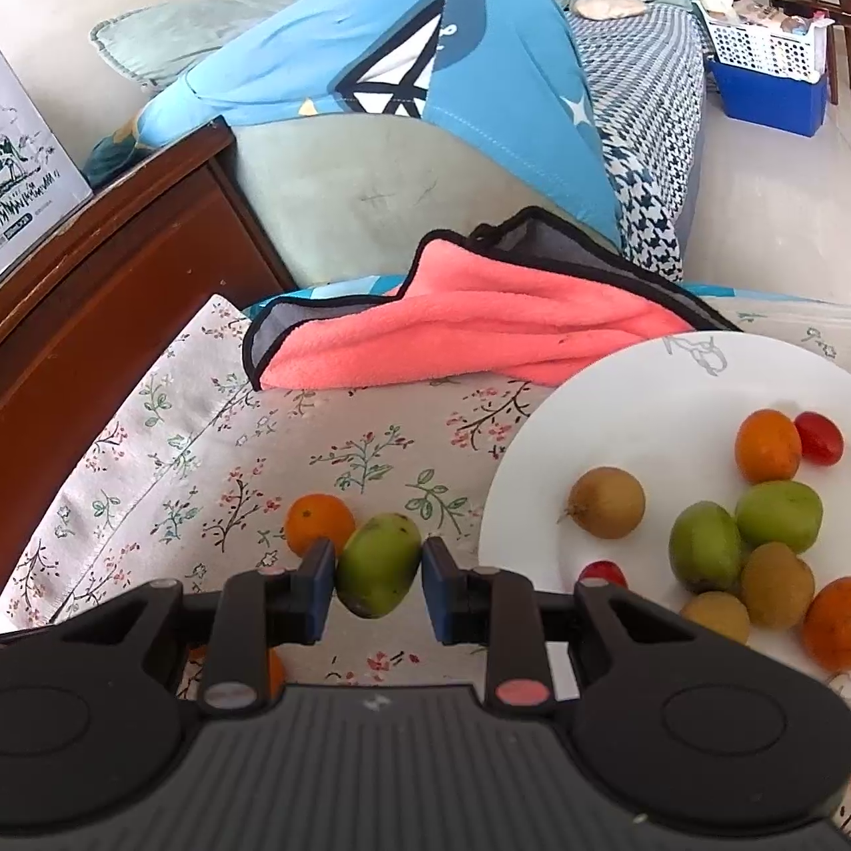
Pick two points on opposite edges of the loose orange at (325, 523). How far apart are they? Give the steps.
Actual span ≈ 3.4 cm
Endpoints: (283, 526), (355, 521)
Apparent span = √((355 − 283)² + (526 − 521)²) = 72 px
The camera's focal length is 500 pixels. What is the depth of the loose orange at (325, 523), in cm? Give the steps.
Distance = focal length × actual span / apparent span = 500 × 3.4 / 72 = 23.6 cm
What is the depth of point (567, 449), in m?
0.203
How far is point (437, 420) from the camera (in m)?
0.265
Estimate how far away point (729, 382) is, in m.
0.186
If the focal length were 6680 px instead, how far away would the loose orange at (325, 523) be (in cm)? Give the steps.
Distance = focal length × actual span / apparent span = 6680 × 3.4 / 72 = 315.4 cm
